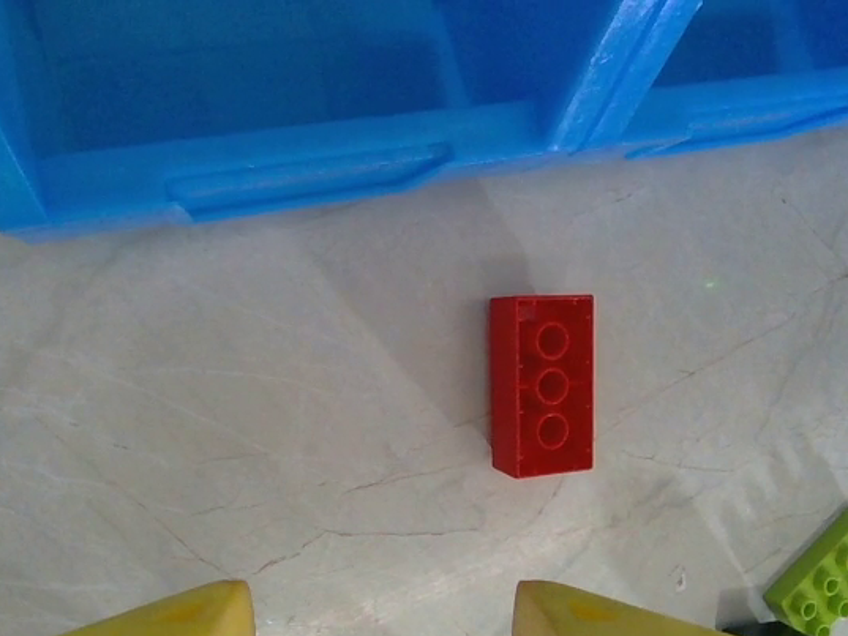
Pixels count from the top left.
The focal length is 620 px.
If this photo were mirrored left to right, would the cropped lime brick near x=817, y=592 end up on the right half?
no
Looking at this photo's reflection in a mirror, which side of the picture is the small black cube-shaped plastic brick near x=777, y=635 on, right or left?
left
